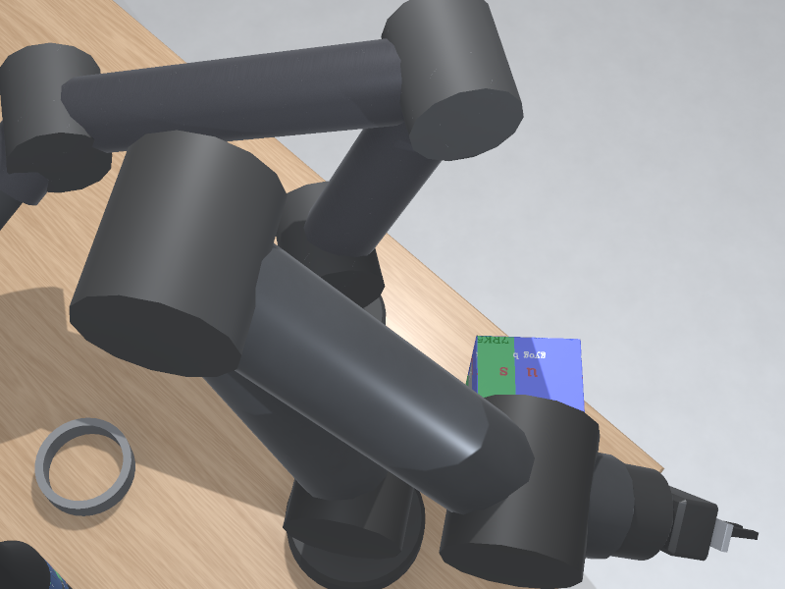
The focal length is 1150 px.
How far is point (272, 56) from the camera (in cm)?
89.4
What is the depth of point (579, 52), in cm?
220.1
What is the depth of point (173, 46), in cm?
217.9
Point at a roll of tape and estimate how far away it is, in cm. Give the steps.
Location: (66, 436)
Endpoints: (40, 489), (129, 445)
Span in pixels = √((129 − 40)² + (489 − 445)²) = 99 px
Physical span ≈ 9.1 cm
Depth = focal length × physical span / span in pixels = 1150 × 9.1 / 99 = 105.7 cm
